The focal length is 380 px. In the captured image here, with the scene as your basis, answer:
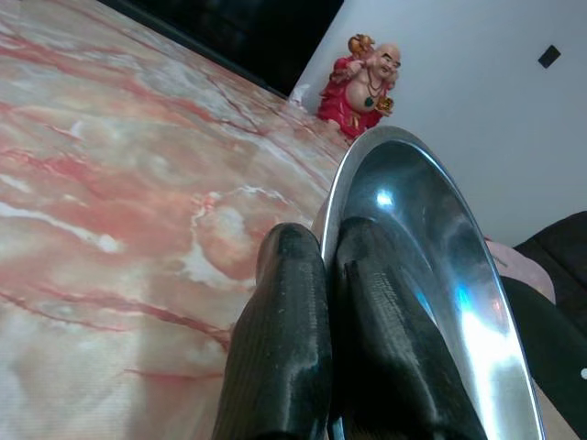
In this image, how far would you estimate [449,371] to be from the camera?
0.06 meters

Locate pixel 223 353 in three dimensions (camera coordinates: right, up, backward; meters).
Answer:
(-0.045, -0.080, -0.225)

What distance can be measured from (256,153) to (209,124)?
0.242 feet

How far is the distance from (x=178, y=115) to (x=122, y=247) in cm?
27.1

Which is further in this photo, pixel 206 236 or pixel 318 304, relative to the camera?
pixel 206 236

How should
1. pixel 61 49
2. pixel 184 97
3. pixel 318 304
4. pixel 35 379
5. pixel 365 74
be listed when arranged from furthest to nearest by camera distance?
pixel 365 74 > pixel 184 97 > pixel 61 49 > pixel 35 379 > pixel 318 304

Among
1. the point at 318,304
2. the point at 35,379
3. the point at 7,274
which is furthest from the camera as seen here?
the point at 7,274

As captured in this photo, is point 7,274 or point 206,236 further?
point 206,236

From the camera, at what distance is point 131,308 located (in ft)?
0.70

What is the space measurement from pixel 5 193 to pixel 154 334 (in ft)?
0.43

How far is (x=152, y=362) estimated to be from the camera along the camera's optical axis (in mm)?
196

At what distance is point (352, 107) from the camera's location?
4.851ft

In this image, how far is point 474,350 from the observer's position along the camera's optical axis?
0.21 metres

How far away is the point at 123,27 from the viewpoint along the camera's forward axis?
648 mm

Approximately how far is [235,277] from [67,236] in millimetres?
115

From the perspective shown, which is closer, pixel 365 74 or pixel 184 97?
pixel 184 97

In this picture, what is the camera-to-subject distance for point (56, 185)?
25.8 cm

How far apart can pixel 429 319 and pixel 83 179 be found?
285mm

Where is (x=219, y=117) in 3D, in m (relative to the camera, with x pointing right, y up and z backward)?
(-0.114, 0.152, -0.545)

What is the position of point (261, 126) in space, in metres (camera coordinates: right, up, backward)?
(-0.060, 0.159, -0.627)

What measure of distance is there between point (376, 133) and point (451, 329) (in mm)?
134

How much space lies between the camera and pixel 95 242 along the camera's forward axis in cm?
23.8

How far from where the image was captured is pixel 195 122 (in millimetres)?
481
